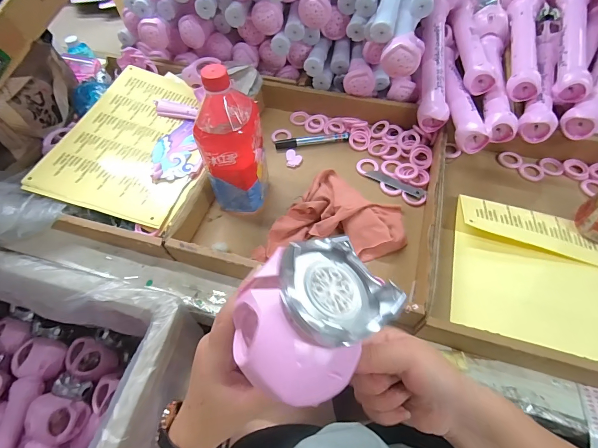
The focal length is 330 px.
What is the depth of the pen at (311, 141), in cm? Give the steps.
Edges: (274, 145), (349, 135)
Actual size across the line of sight ~ 13.7 cm
Size in the image = sqrt((349 - 274)**2 + (145 - 135)**2) = 76 px
Distance = focal length * actual size / size in the image = 330 * 13.7 / 76 = 59.5 cm
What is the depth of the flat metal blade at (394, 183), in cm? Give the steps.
Edges: (366, 172), (424, 196)
Actual size across the line of sight ~ 10.3 cm
Size in the image = sqrt((424 - 366)**2 + (196 - 172)**2) = 63 px
Distance = focal length * actual size / size in the image = 330 * 10.3 / 63 = 54.0 cm
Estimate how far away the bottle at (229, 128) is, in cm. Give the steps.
Edges: (219, 63), (237, 212)
Actual size across the line of sight ~ 20.7 cm
Size in the image = sqrt((237 - 219)**2 + (212 - 63)**2) = 150 px
Distance = focal length * actual size / size in the image = 330 * 20.7 / 150 = 45.5 cm
